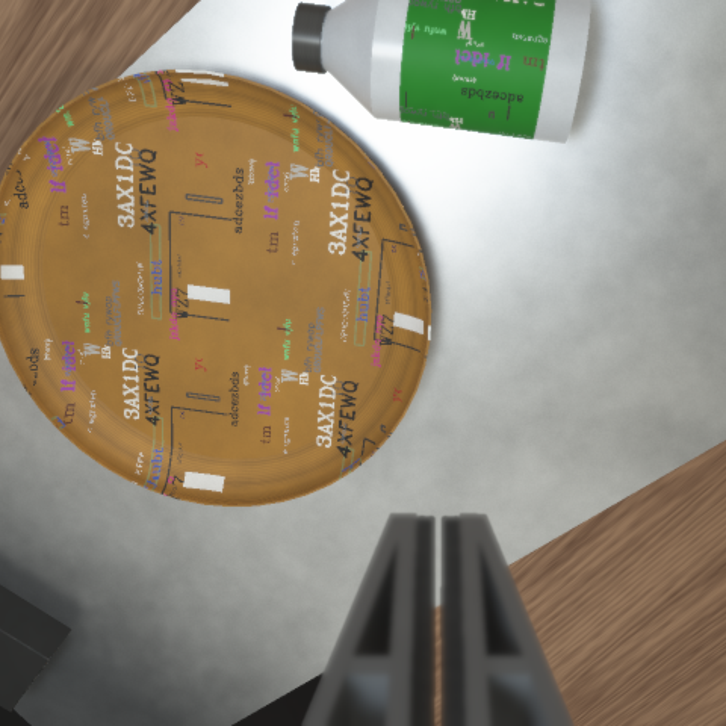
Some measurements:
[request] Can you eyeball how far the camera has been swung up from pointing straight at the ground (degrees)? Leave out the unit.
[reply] 23
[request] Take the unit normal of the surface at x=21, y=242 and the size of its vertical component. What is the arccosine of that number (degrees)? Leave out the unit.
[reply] 25
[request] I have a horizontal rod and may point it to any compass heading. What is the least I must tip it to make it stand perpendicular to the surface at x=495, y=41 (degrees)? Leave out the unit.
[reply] 74
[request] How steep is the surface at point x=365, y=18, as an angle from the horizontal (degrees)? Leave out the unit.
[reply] 43
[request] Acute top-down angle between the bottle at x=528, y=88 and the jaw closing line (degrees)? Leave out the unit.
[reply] 7
